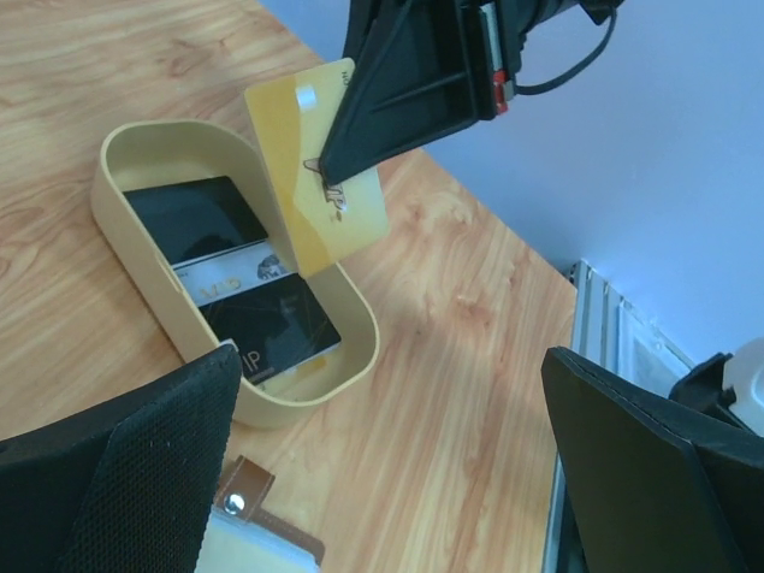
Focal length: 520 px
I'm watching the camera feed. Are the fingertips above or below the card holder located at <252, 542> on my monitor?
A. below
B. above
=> B
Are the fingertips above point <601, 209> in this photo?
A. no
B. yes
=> A
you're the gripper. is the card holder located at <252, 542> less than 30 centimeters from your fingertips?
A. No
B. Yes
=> B
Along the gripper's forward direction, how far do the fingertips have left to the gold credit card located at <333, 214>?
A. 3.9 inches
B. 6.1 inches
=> A
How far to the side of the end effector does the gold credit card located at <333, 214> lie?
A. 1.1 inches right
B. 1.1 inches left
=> B
